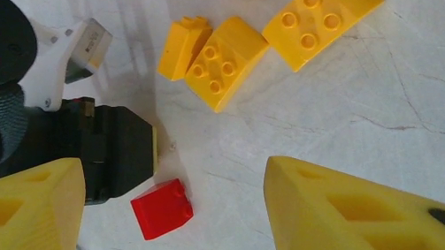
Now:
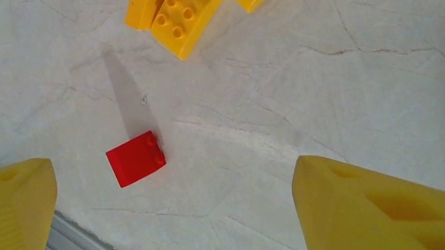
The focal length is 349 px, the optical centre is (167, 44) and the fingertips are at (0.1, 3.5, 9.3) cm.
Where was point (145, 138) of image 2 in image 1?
[172, 188]
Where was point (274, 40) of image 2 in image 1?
[323, 103]
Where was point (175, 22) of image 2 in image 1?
[213, 75]
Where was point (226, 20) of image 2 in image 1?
[268, 75]
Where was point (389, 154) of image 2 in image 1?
out of view
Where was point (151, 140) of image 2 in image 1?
[179, 190]
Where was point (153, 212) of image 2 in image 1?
out of view
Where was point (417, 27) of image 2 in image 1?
out of view
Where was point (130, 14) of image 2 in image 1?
[164, 63]
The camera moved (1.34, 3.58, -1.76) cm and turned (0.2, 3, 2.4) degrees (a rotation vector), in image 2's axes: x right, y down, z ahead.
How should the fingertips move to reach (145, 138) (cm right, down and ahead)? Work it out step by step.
In image 1: (172, 188)
Lens distortion: small
Without the rotation = (172, 188) rotated by (-0.2, -3, -2.4) degrees = (160, 189)
Parallax in y = 189 - 138 = 51 px
Pixels from centre = 189 - 44 = 145 px
Depth = (focal length × move down - pixels from centre × move ahead) / parallax = (349 × 3.58 - 145 × (-1.76)) / 51 = (1249.42 - (-255.2)) / 51 = 1504.62 / 51 = 29.5 cm
Right of the camera = (x - centre x) × depth / focal length = (145 - 167) × 29.5 / 349 = -1.9 cm
Down from the camera = (y - centre y) × depth / focal length = (138 - 44) × 29.5 / 349 = 7.9 cm
Offset = (right, down, depth) - fingertips = (-1.9, 7.9, 29.5) - (0.1, 3.5, 9.3) = (-2.0, 4.4, 20.2) cm
Between the fingers? no
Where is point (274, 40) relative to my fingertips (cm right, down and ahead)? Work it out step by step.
In image 1: (323, 103)
Lens distortion: small
Without the rotation = (323, 103) rotated by (-0.2, -3, -2.4) degrees = (304, 97)
Parallax in y = 97 - 40 = 57 px
Pixels from centre = 97 - 44 = 53 px
Depth = (focal length × move down - pixels from centre × move ahead) / parallax = (349 × 3.58 - 53 × (-1.76)) / 57 = (1249.42 - (-93.28)) / 57 = 1342.7 / 57 = 23.6 cm
Right of the camera = (x - centre x) × depth / focal length = (274 - 167) × 23.6 / 349 = 7.2 cm
Down from the camera = (y - centre y) × depth / focal length = (40 - 44) × 23.6 / 349 = -0.3 cm
Offset = (right, down, depth) - fingertips = (7.2, -0.3, 23.6) - (0.1, 3.5, 9.3) = (7.1, -3.8, 14.3) cm
Between the fingers? no
